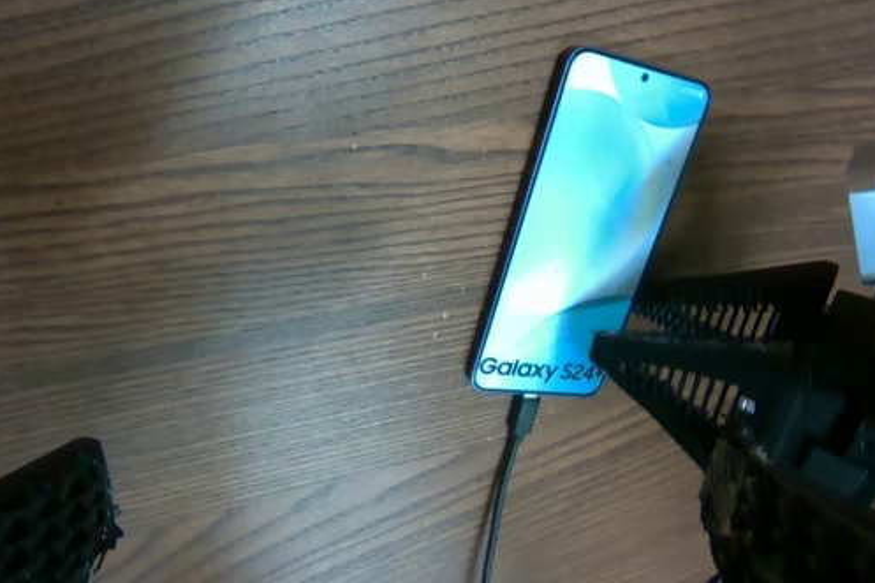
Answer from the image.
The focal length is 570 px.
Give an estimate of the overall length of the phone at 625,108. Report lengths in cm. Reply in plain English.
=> The true length of the phone at 625,108, not its pixel size, is 15.6cm.
